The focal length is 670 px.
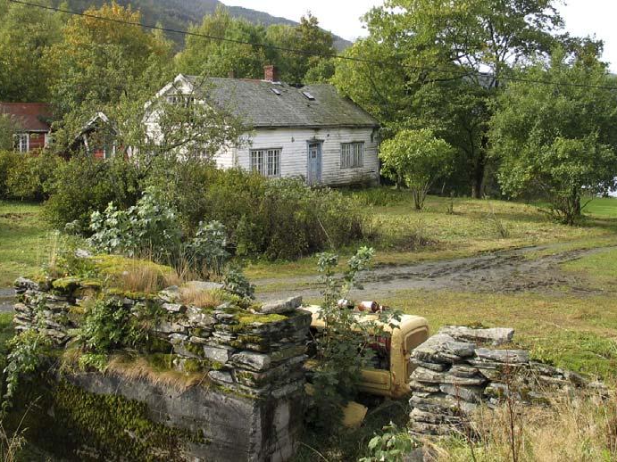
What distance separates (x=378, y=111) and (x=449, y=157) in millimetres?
8463

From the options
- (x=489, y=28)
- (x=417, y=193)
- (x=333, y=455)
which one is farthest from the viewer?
(x=489, y=28)

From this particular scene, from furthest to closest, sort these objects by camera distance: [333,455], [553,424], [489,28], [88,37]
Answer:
[88,37], [489,28], [333,455], [553,424]

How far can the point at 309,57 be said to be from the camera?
193ft

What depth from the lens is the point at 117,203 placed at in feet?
66.8

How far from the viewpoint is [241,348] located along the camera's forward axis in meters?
7.70

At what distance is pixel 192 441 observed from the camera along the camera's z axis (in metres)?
7.84

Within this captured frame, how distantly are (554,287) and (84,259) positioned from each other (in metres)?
11.7

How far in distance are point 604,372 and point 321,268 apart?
3.88 metres

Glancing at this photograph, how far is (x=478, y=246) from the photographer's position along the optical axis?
893 inches

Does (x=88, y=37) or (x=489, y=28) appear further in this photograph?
(x=88, y=37)

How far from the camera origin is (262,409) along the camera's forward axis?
24.7 ft

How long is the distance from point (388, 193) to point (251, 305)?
27.8 meters

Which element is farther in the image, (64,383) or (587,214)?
(587,214)

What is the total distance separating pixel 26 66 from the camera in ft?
174

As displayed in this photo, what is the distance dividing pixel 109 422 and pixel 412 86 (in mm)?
31707

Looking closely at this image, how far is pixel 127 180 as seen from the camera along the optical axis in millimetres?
20643

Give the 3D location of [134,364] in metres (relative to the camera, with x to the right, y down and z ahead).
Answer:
(-2.18, 1.67, 8.33)

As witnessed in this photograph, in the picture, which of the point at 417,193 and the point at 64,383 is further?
the point at 417,193

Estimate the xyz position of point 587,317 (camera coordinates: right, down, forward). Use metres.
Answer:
(5.43, 1.70, 13.04)

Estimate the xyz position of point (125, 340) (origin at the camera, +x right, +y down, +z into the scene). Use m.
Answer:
(-2.33, 1.39, 8.47)

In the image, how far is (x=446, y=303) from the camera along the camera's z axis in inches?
575

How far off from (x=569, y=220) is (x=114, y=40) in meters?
40.0
